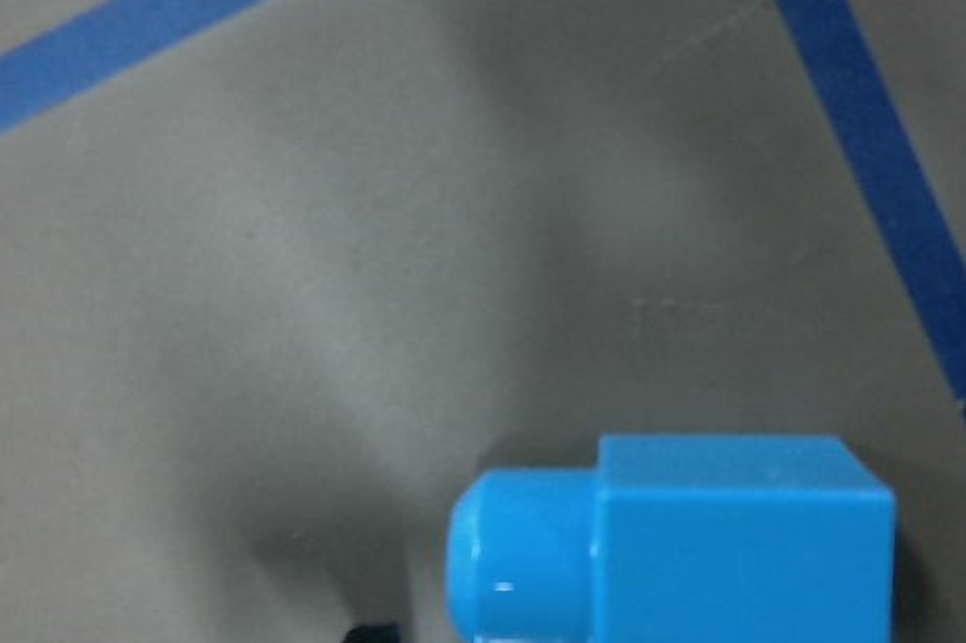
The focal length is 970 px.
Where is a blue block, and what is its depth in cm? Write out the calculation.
Location: (707, 568)
Endpoints: (453, 614), (889, 614)
Apparent size = 889 - 453 = 436 px
Physical size: about 5.8 cm
Depth = focal length * physical size / apparent size = 970 * 5.8 / 436 = 12.9 cm
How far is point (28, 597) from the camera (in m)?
0.158
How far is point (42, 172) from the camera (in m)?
0.152
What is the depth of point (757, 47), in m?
0.152
